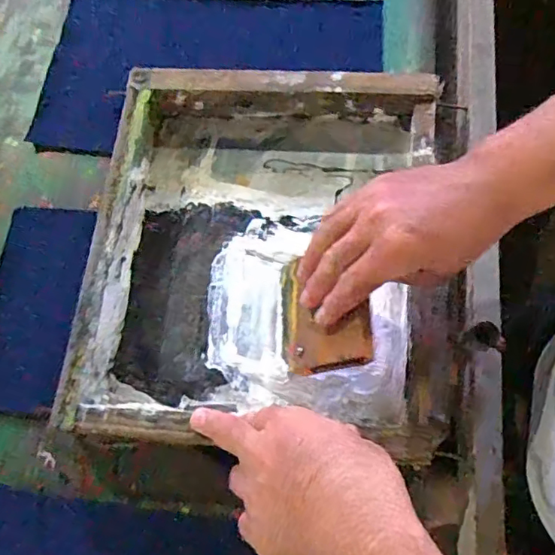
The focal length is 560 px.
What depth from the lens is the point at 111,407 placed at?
0.458 m

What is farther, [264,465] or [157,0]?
[157,0]

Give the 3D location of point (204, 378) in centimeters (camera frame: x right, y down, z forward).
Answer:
(-6.5, 9.0, 49.9)

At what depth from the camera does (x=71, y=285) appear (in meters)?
0.545

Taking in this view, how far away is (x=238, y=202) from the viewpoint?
0.546m

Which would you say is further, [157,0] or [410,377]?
[157,0]

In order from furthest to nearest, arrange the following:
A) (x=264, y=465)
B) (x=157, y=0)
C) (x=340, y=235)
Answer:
(x=157, y=0)
(x=340, y=235)
(x=264, y=465)

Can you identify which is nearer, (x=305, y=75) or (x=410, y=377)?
(x=410, y=377)

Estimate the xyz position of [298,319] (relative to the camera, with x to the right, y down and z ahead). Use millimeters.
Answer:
(18, 35, 476)

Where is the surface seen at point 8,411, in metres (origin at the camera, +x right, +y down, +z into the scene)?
(-0.241, 0.120, 0.504)

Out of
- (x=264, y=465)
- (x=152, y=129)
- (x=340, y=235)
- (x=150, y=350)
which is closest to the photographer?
(x=264, y=465)

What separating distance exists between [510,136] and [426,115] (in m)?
0.132

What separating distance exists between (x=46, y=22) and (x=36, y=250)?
10.79 inches

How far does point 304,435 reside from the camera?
1.150 ft

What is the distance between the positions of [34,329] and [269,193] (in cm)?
26.0

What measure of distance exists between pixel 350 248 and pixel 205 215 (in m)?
0.190

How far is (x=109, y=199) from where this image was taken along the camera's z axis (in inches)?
20.10

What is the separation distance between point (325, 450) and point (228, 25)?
0.488 meters

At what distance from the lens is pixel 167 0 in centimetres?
62.3

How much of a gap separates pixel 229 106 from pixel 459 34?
0.262 meters

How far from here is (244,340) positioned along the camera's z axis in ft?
1.660

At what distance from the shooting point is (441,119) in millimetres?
520

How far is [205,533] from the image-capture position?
0.461m
